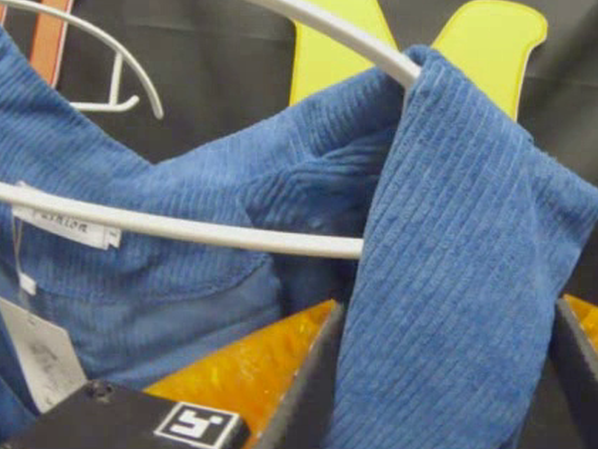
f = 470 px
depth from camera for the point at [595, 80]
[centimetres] Roughly 49.1 centimetres
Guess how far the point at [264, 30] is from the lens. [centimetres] Roughly 52.4 centimetres
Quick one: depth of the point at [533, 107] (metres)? Roughly 0.518 metres
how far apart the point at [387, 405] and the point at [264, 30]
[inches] Roughly 20.7 inches
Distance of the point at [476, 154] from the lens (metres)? Roughly 0.112 metres
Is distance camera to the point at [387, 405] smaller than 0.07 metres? No
